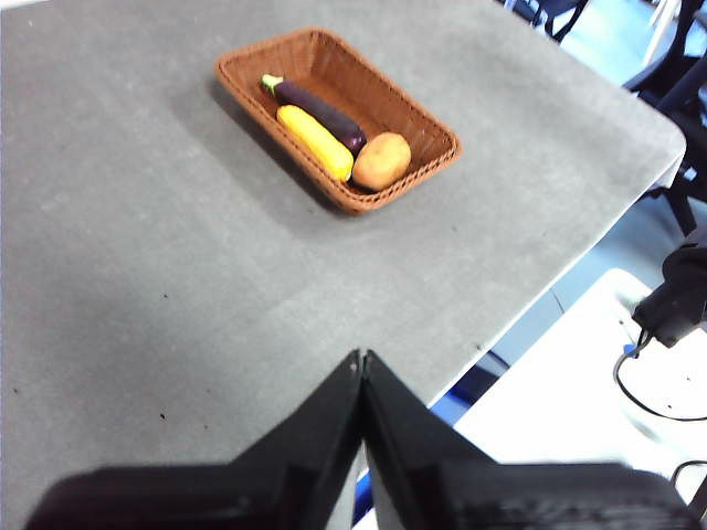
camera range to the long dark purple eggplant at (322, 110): 0.624 m
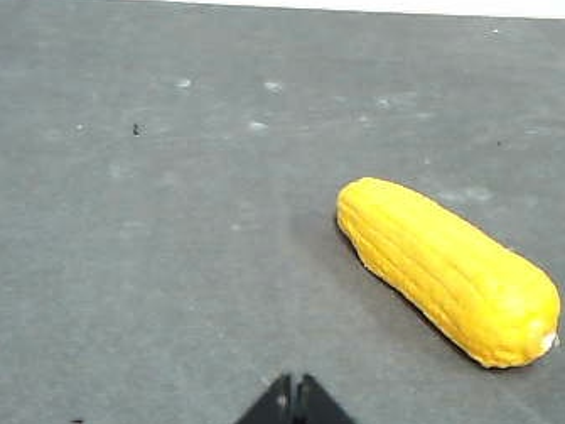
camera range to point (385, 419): 0.282 m
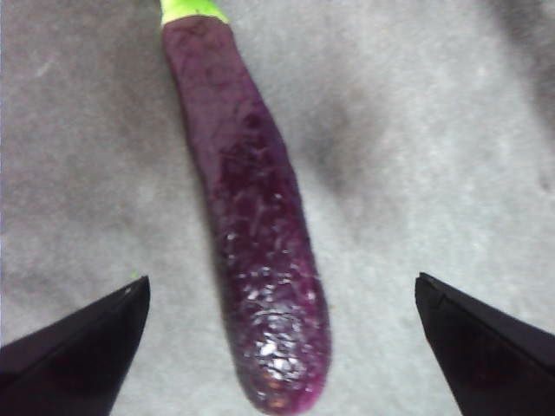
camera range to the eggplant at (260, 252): 0.142 m
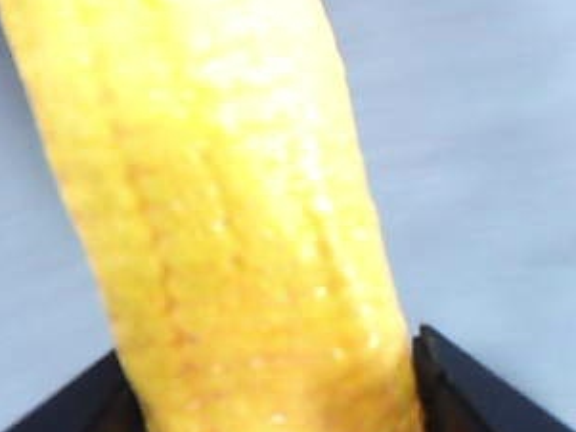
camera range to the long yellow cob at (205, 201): 0.095 m
